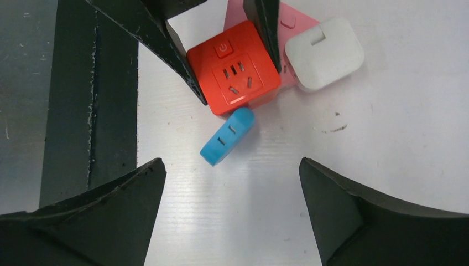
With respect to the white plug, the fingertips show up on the left side of the frame.
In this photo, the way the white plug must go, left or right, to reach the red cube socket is left.
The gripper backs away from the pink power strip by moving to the left.
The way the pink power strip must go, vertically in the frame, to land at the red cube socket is down.
